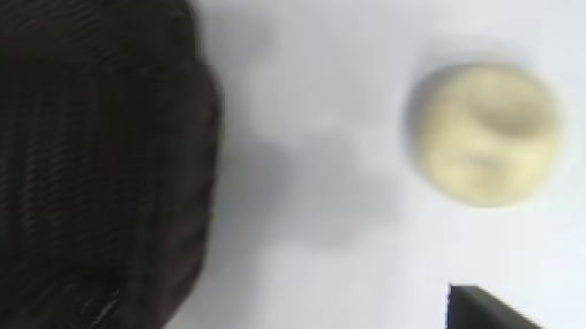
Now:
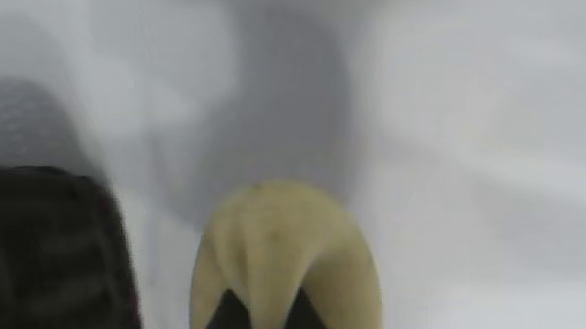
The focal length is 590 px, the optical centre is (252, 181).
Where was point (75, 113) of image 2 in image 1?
[224, 27]
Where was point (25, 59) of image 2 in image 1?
out of view
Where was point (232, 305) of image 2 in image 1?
on the gripper
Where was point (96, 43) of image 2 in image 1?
out of view
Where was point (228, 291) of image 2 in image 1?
on the gripper
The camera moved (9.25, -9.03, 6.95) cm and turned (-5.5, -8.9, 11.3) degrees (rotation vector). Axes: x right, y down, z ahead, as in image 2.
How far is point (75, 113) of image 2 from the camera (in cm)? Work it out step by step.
In image 1: (224, 27)
Lens distortion: small
Corrected for the turn = (224, 27) rotated by (5.5, 8.9, -11.3) degrees = (280, -35)
Parallax in x = 280 - 75 = 205 px
Pixels from centre = 280 - 252 = 28 px
Depth = (focal length · move right - pixels from centre · move ahead) / parallax = (590 · 9.25 - 28 · 6.95) / 205 = (5457.5 - 194.6) / 205 = 5262.9 / 205 = 25.7 cm
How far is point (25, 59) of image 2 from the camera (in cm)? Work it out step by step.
In image 1: out of view, so can't triangulate
Estimated depth ≈ 26.8 cm
